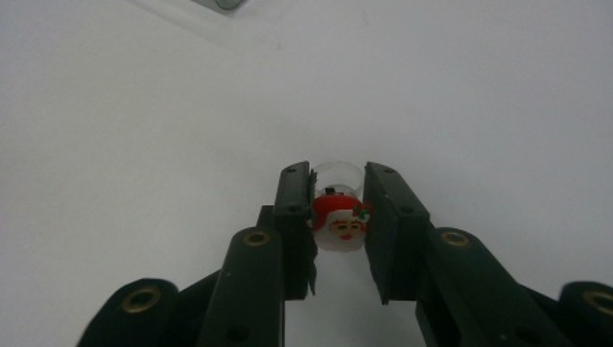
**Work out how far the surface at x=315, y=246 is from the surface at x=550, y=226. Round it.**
0.12 m

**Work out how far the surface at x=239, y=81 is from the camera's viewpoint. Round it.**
0.19 m

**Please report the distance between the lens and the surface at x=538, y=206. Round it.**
0.15 m

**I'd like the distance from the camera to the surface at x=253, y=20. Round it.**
0.21 m

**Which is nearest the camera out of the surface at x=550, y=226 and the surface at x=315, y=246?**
the surface at x=315, y=246

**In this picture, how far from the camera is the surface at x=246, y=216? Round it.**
0.15 m

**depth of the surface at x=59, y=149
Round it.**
0.17 m

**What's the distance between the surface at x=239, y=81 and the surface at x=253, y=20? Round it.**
0.05 m

